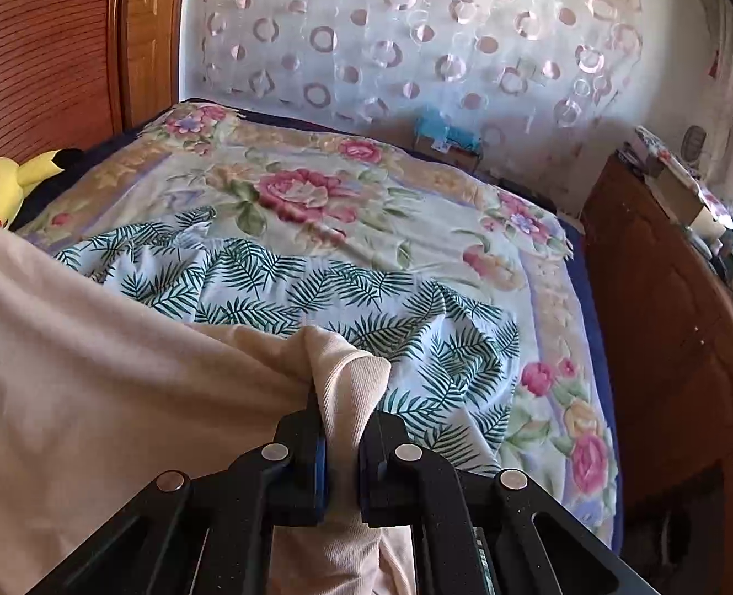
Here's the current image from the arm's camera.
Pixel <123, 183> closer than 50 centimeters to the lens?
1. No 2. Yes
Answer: 1.
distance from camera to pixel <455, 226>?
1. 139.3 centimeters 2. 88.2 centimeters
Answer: 2.
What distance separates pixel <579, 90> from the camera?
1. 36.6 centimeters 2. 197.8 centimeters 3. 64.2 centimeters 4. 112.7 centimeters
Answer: 4.
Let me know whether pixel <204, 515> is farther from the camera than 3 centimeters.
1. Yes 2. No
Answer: 1.
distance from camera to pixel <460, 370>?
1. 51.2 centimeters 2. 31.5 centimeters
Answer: 1.
